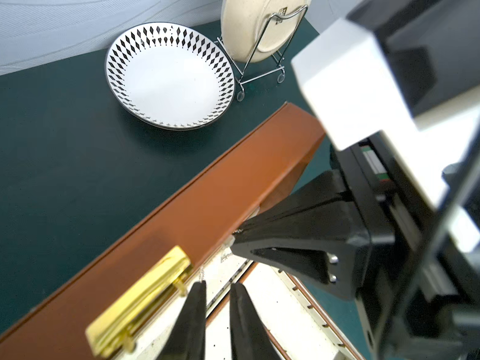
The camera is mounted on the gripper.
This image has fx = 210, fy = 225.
Q: From the wrist cam's point of view, where is the patterned plate near (171, 80) relative to the gripper's aim, horizontally and vertically? Answer in centimetres.
A: 7 left, then 7 up
Q: What's the along-axis gap between the gripper tips and the patterned plate near (171, 80)? Answer in centimetres. Number only.
A: 27
